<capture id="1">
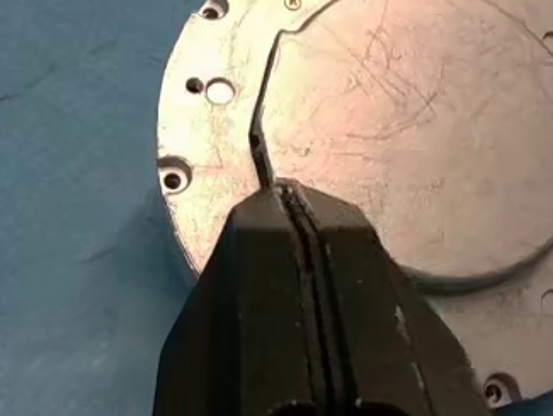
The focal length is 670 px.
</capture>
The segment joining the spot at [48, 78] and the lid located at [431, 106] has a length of 107 mm.
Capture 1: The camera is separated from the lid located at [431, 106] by 119 mm.
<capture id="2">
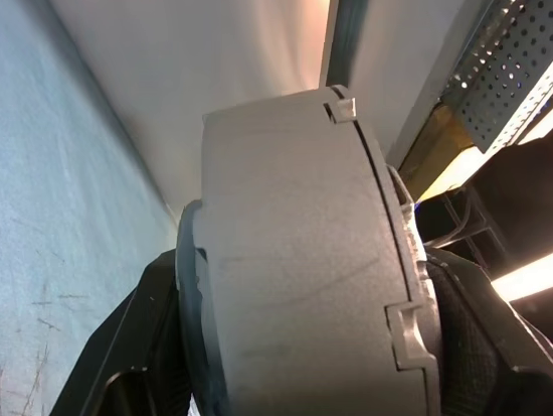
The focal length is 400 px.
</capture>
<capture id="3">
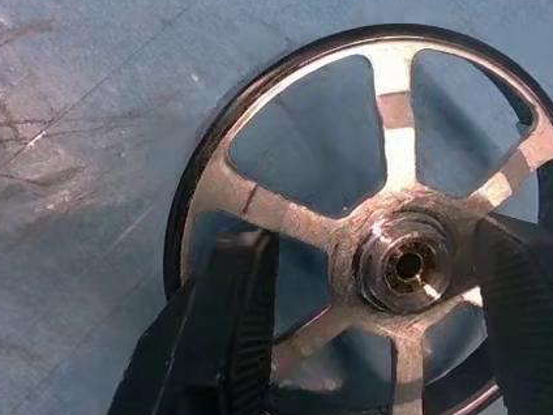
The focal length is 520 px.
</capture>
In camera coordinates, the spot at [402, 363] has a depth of 104 mm.
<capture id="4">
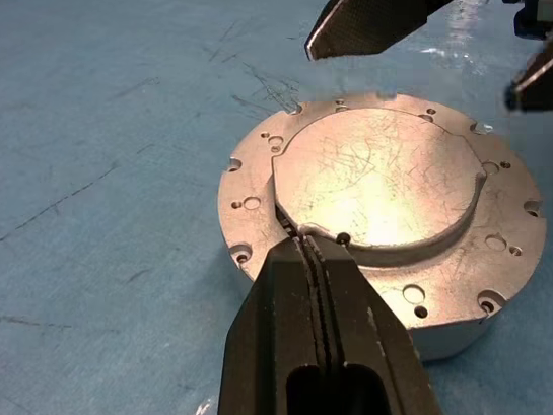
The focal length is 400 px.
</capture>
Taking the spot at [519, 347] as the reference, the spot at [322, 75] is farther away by 113 mm.
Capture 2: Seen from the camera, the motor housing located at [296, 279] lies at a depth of 66 mm.
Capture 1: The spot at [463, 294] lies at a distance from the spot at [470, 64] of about 42 mm.
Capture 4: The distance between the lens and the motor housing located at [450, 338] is 104 mm.
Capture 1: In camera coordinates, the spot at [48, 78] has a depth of 177 mm.
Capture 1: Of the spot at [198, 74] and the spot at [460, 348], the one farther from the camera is the spot at [198, 74].
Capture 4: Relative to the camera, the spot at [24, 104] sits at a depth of 220 mm.
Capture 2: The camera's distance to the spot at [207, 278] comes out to 69 mm.
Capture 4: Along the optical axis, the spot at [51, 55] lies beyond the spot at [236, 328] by 190 mm.
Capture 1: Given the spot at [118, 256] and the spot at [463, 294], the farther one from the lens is the spot at [118, 256].
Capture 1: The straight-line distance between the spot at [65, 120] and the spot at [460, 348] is 127 mm.
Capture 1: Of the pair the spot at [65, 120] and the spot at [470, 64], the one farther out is the spot at [65, 120].
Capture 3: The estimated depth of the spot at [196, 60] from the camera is 118 mm.
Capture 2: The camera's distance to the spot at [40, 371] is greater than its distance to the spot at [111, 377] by 137 mm.
